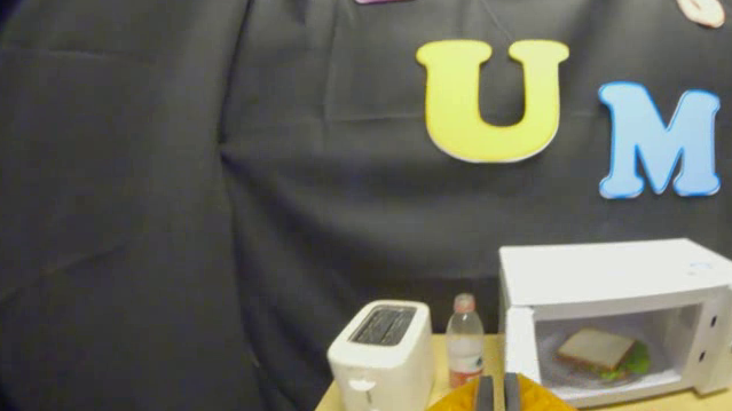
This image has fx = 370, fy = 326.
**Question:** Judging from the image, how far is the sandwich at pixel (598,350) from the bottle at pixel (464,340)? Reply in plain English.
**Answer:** Straight line: 260 millimeters.

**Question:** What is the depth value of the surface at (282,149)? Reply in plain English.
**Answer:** That's 856 millimeters.

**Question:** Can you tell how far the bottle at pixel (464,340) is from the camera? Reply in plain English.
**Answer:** 544 millimeters.

